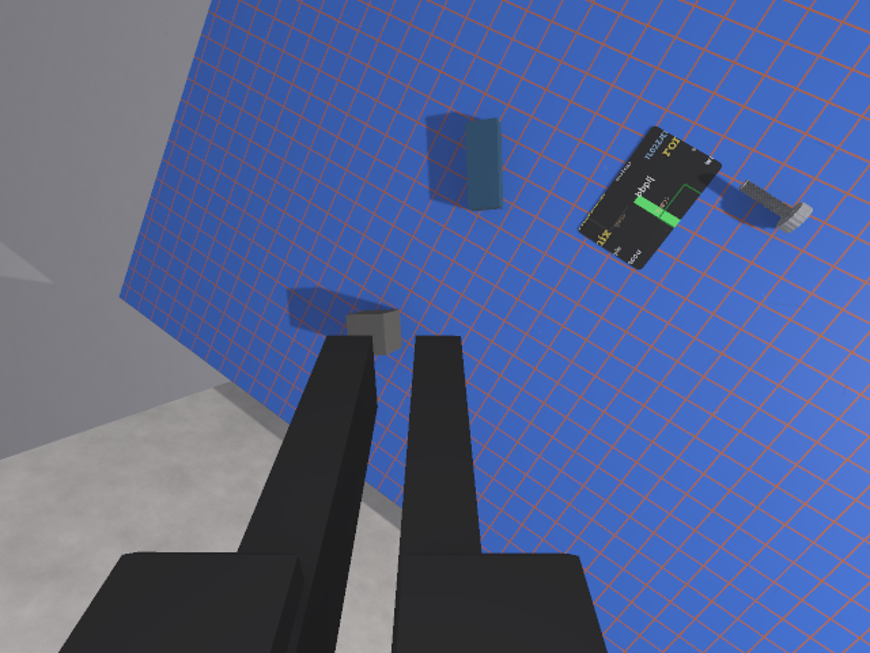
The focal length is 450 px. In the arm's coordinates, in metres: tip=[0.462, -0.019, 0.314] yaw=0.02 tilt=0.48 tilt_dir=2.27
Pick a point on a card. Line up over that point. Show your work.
Card: pixel (649, 197)
Going straight down, the gripper lands at: (523, 296)
Offset right in the picture ~ 0.086 m
Offset up in the picture ~ 0.072 m
Picture right, in the arm's axes = (cos(yaw), sin(yaw)) = (cos(0.02), sin(0.02)) = (1.000, 0.020)
Picture up, in the arm's axes = (-sin(yaw), cos(yaw)) = (-0.020, 1.000)
Move = offset right * picture right + offset up * picture up = 0.086 * (1.000, 0.020) + 0.072 * (-0.020, 1.000) = (0.085, 0.074) m
Goal = tip + move = (0.462, -0.019) + (0.085, 0.074) = (0.547, 0.055) m
Distance to move = sqrt(0.085**2 + 0.074**2) = 0.113 m
Lined up before moving (within 0.02 m)? 0.113 >= 0.02, so no
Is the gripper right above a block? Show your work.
Block: pixel (484, 165)
Going straight down, the gripper lands at: (523, 296)
Offset right in the picture ~ -0.030 m
Offset up in the picture ~ 0.099 m
Picture right, in the arm's axes = (cos(yaw), sin(yaw)) = (cos(0.02), sin(0.02)) = (1.000, 0.020)
Picture up, in the arm's axes = (-sin(yaw), cos(yaw)) = (-0.020, 1.000)
Move = offset right * picture right + offset up * picture up = -0.030 * (1.000, 0.020) + 0.099 * (-0.020, 1.000) = (-0.032, 0.098) m
Goal = tip + move = (0.462, -0.019) + (-0.032, 0.098) = (0.430, 0.079) m
Distance to move = sqrt((-0.032)**2 + 0.098**2) = 0.103 m
Lined up (within 0.02 m)? 0.103 >= 0.02, so no
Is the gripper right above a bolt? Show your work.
Bolt: pixel (778, 207)
Going straight down, the gripper lands at: (523, 296)
Offset right in the picture ~ 0.160 m
Offset up in the picture ~ 0.062 m
Picture right, in the arm's axes = (cos(yaw), sin(yaw)) = (cos(0.02), sin(0.02)) = (1.000, 0.020)
Picture up, in the arm's axes = (-sin(yaw), cos(yaw)) = (-0.020, 1.000)
Move = offset right * picture right + offset up * picture up = 0.160 * (1.000, 0.020) + 0.062 * (-0.020, 1.000) = (0.159, 0.065) m
Goal = tip + move = (0.462, -0.019) + (0.159, 0.065) = (0.621, 0.046) m
Distance to move = sqrt(0.159**2 + 0.065**2) = 0.172 m
Lined up (within 0.02 m)? 0.172 >= 0.02, so no
